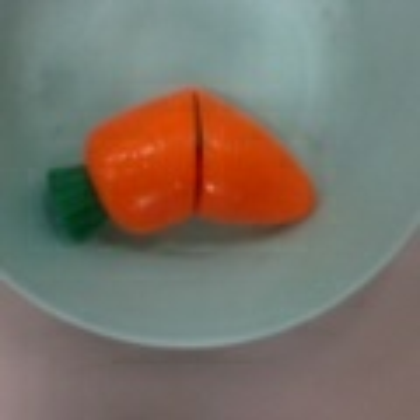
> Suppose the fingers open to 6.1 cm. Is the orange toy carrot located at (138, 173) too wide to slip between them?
nope
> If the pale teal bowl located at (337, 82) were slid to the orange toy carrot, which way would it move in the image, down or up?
down
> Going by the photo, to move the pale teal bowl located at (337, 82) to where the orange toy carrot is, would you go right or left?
left
